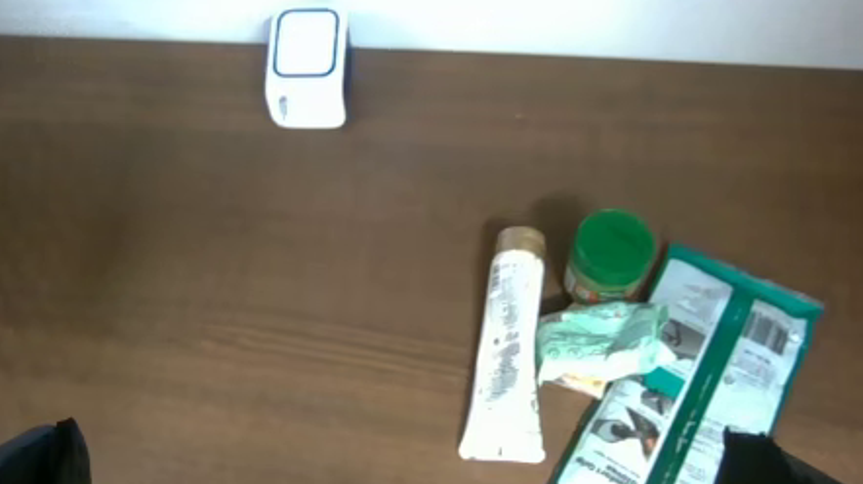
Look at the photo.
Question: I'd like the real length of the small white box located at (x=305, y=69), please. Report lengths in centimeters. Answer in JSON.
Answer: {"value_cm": 13.6}

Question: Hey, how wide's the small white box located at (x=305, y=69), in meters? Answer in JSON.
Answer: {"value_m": 0.091}

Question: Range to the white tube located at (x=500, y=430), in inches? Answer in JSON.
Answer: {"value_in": 20.6}

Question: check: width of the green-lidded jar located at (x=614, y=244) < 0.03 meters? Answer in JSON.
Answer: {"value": false}

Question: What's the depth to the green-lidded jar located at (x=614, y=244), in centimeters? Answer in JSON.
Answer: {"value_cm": 54.6}

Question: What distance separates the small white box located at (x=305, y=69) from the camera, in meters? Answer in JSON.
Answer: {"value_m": 0.716}

